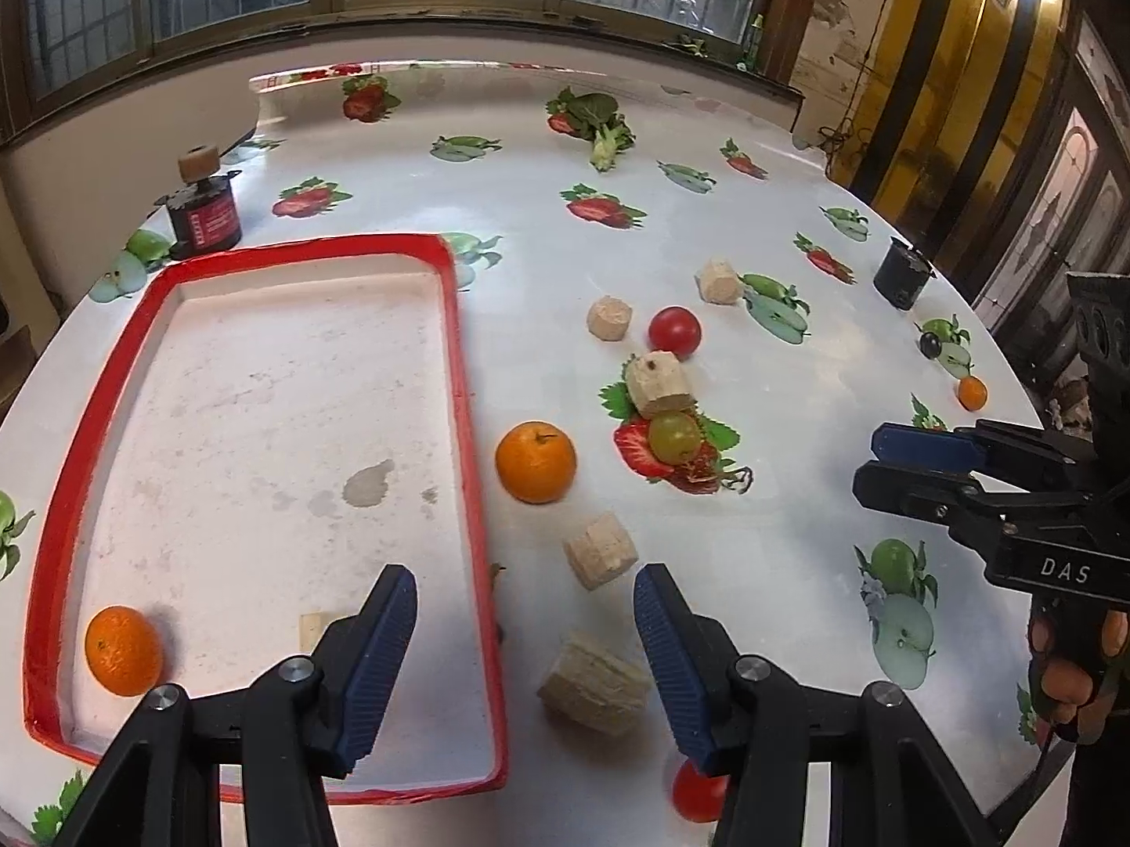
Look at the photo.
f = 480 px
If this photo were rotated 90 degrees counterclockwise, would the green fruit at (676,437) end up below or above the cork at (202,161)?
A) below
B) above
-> B)
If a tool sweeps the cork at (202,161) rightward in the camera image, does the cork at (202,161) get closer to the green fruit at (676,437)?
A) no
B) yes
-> B)
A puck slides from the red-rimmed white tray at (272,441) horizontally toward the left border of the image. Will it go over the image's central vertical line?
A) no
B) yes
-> A)
